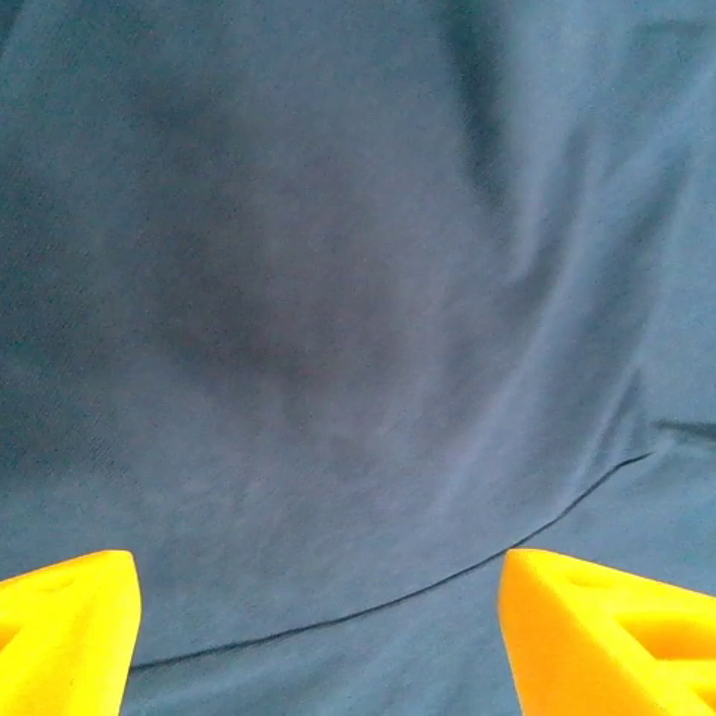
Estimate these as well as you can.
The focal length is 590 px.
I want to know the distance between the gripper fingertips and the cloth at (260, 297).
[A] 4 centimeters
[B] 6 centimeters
B
